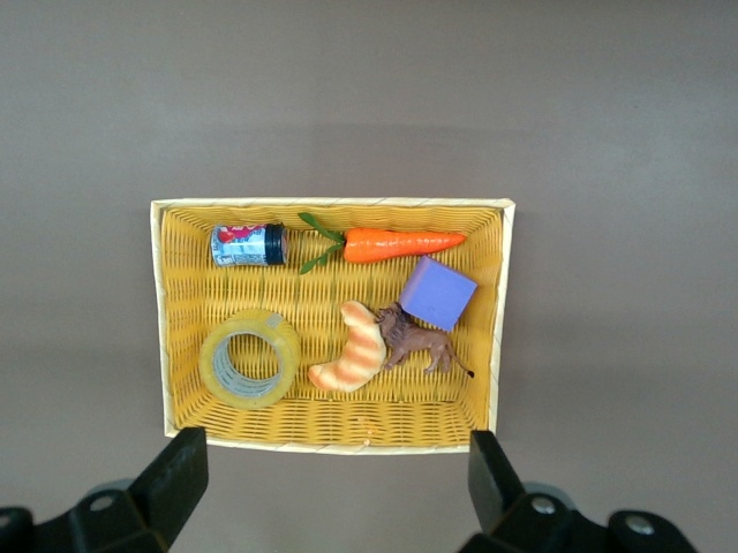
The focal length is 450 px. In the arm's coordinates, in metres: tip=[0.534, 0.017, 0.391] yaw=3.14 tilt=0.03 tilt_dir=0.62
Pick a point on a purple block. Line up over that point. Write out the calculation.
Purple block: at (436, 294)
Where the gripper would land: (367, 285)
Offset right in the picture ≈ 0.077 m
Offset up in the picture ≈ -0.001 m
Picture right, in the arm's axes = (cos(yaw), sin(yaw)) = (cos(3.14), sin(3.14)) = (-1.000, 0.002)
Picture up, in the arm's axes = (-sin(yaw), cos(yaw)) = (-0.002, -1.000)
Move = offset right * picture right + offset up * picture up = 0.077 * (-1.000, 0.002) + (-0.001) * (-0.002, -1.000) = (-0.077, 0.001) m
Goal = tip + move = (0.534, 0.017) + (-0.077, 0.001) = (0.457, 0.018) m
Length of the move = sqrt((-0.077)^2 + 0.001^2) = 0.077 m
Already lined up (within 0.02 m)? 0.077 >= 0.02, so no
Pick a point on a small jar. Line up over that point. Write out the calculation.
Small jar: at (249, 244)
Where the gripper would land: (367, 285)
Offset right in the picture ≈ -0.127 m
Offset up in the picture ≈ 0.055 m
Picture right, in the arm's axes = (cos(yaw), sin(yaw)) = (cos(3.14), sin(3.14)) = (-1.000, 0.002)
Picture up, in the arm's axes = (-sin(yaw), cos(yaw)) = (-0.002, -1.000)
Move = offset right * picture right + offset up * picture up = -0.127 * (-1.000, 0.002) + 0.055 * (-0.002, -1.000) = (0.127, -0.055) m
Goal = tip + move = (0.534, 0.017) + (0.127, -0.055) = (0.661, -0.038) m
Length of the move = sqrt(0.127^2 + (-0.055)^2) = 0.138 m
Already lined up (within 0.02 m)? 0.138 >= 0.02, so no
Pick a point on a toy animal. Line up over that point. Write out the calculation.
Toy animal: at (404, 334)
Where the gripper would land: (367, 285)
Offset right in the picture ≈ 0.043 m
Offset up in the picture ≈ -0.054 m
Picture right, in the arm's axes = (cos(yaw), sin(yaw)) = (cos(3.14), sin(3.14)) = (-1.000, 0.002)
Picture up, in the arm's axes = (-sin(yaw), cos(yaw)) = (-0.002, -1.000)
Move = offset right * picture right + offset up * picture up = 0.043 * (-1.000, 0.002) + (-0.054) * (-0.002, -1.000) = (-0.043, 0.054) m
Goal = tip + move = (0.534, 0.017) + (-0.043, 0.054) = (0.491, 0.071) m
Length of the move = sqrt((-0.043)^2 + 0.054^2) = 0.069 m
Already lined up (within 0.02 m)? 0.069 >= 0.02, so no
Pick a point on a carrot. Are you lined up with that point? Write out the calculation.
Carrot: at (362, 244)
Where the gripper would land: (367, 285)
Offset right in the picture ≈ -0.003 m
Offset up in the picture ≈ 0.052 m
Picture right, in the arm's axes = (cos(yaw), sin(yaw)) = (cos(3.14), sin(3.14)) = (-1.000, 0.002)
Picture up, in the arm's axes = (-sin(yaw), cos(yaw)) = (-0.002, -1.000)
Move = offset right * picture right + offset up * picture up = -0.003 * (-1.000, 0.002) + 0.052 * (-0.002, -1.000) = (0.003, -0.052) m
Goal = tip + move = (0.534, 0.017) + (0.003, -0.052) = (0.537, -0.035) m
Length of the move = sqrt(0.003^2 + (-0.052)^2) = 0.052 m
Lined up (within 0.02 m)? 0.052 >= 0.02, so no
